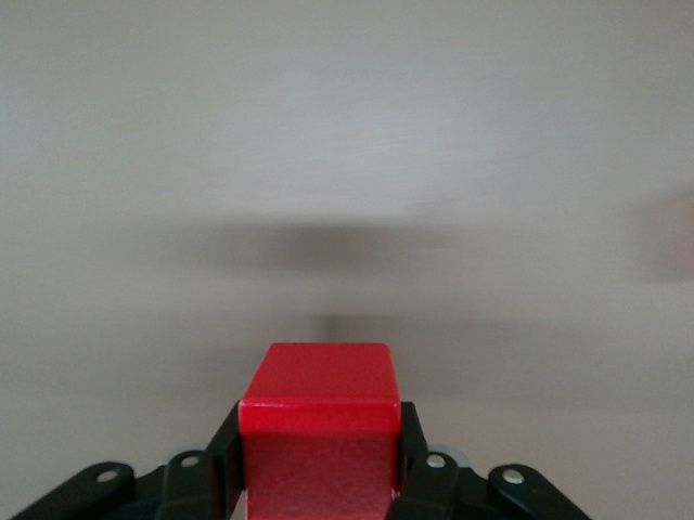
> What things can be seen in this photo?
A red block, black gripper fingers on either side of it, and a plain pale surface.
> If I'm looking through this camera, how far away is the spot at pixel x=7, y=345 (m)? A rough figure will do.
In camera coordinates, the spot at pixel x=7, y=345 has a depth of 0.26 m.
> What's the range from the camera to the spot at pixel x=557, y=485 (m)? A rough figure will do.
In this image, the depth of the spot at pixel x=557, y=485 is roughly 0.28 m.
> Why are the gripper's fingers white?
The gripper's fingers are not white; they are black.
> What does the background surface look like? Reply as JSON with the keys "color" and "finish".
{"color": "light grey", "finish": "smooth, with soft blurry reflections or shadows"}
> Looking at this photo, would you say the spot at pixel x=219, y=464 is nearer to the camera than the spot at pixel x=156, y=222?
Yes.
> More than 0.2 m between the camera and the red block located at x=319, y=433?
No.
